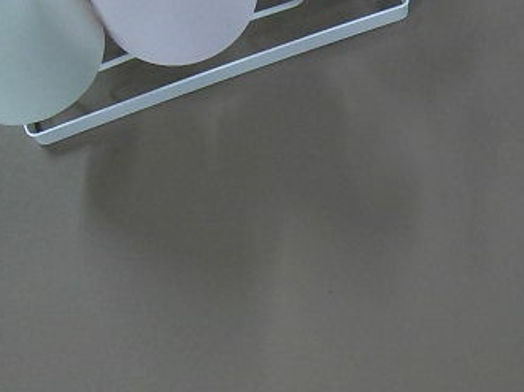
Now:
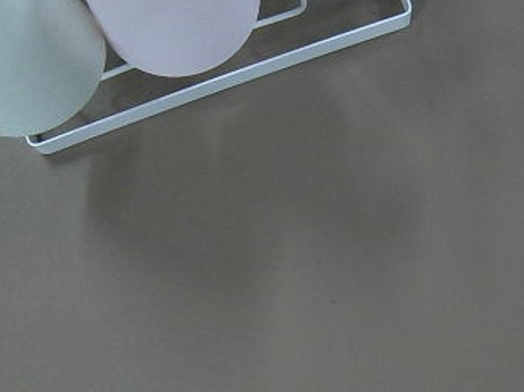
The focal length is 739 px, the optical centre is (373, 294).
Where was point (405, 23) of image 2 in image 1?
[403, 14]
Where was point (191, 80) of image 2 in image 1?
[190, 69]
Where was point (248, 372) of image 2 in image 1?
[246, 361]
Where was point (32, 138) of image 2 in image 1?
[30, 128]
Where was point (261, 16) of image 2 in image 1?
[259, 7]
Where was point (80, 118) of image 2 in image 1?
[78, 108]
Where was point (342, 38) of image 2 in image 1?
[340, 29]
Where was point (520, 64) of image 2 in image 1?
[517, 55]
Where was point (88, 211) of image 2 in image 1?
[86, 202]
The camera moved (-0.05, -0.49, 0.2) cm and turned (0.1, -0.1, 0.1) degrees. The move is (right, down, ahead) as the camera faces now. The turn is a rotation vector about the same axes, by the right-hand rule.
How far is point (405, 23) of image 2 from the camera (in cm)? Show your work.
In image 1: (403, 14)
Lens distortion: small
Corrected for the turn = (403, 14) rotated by (-0.1, 0.1, -0.1) degrees = (404, 15)
Disparity in y = 15 - 23 = -8 px, too small to triangulate
Depth ~ 43.0 cm
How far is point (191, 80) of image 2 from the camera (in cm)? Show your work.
In image 1: (190, 69)
Lens distortion: small
Corrected for the turn = (190, 69) rotated by (-0.1, 0.1, -0.1) degrees = (191, 71)
Disparity in y = 71 - 80 = -9 px, too small to triangulate
Depth ~ 42.5 cm
